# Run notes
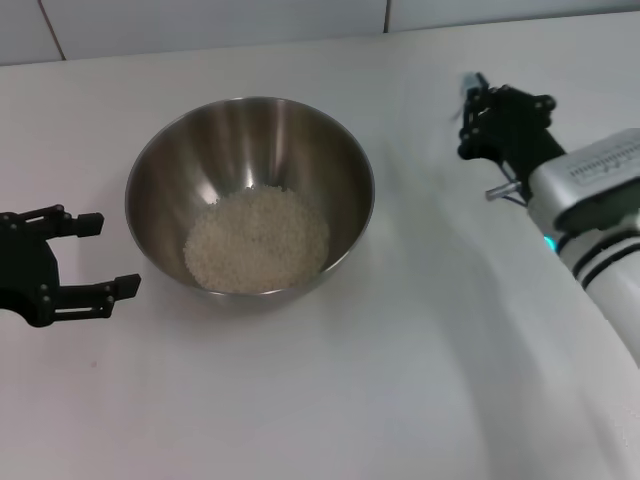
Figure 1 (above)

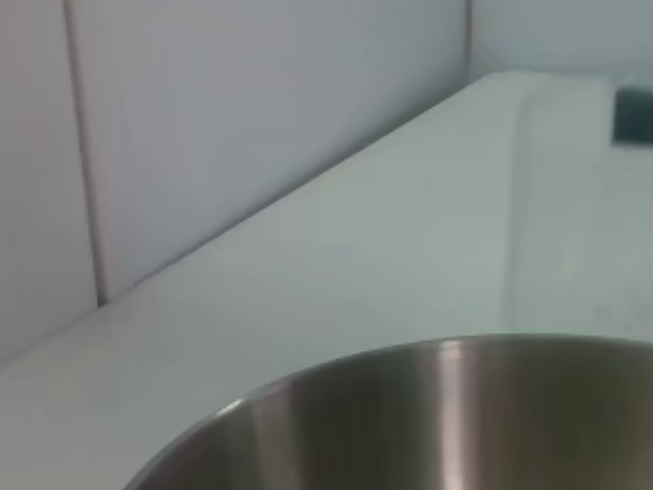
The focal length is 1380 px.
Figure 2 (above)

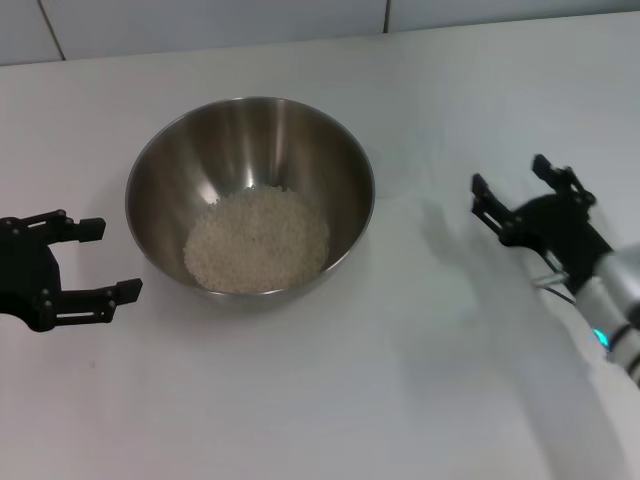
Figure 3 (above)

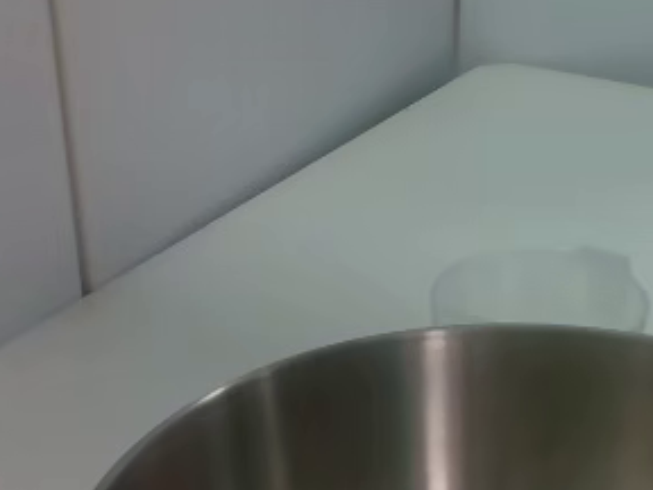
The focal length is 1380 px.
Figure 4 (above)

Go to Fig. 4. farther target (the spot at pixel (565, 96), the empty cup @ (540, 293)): The spot at pixel (565, 96)
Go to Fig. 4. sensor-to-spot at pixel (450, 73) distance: 90 cm
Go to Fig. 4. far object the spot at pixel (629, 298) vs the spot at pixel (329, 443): The spot at pixel (629, 298)
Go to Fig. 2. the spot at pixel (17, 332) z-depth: 57 cm
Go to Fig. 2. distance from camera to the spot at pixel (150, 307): 61 cm
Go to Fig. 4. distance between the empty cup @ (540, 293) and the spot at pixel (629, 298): 4 cm
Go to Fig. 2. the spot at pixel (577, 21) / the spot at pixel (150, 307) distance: 40 cm
